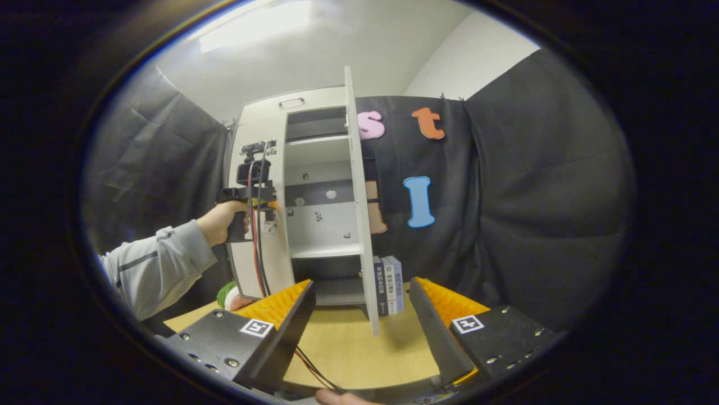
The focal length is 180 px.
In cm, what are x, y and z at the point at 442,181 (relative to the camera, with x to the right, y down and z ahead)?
(47.7, -16.7, 95.7)

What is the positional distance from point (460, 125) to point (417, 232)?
83.3cm

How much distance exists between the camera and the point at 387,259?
0.771m

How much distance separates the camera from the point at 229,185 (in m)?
0.536

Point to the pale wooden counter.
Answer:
[354, 355]

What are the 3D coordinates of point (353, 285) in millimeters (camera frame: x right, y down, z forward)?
(-33, 422, 779)

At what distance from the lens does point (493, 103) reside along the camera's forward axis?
691 millimetres

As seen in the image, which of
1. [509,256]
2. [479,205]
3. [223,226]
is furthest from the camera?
[479,205]

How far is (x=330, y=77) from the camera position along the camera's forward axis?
1.475 m

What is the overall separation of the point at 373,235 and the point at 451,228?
45.7 centimetres

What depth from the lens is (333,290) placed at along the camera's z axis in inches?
28.62

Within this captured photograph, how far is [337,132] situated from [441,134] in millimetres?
636

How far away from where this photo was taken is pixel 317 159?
2.731 feet

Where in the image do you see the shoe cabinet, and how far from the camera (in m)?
(264, 115), 0.582 m

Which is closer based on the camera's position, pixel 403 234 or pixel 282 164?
pixel 282 164

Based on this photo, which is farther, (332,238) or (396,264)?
(332,238)

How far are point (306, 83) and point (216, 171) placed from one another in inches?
57.12

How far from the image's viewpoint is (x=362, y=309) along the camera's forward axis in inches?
26.93

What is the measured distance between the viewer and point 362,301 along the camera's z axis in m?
0.606
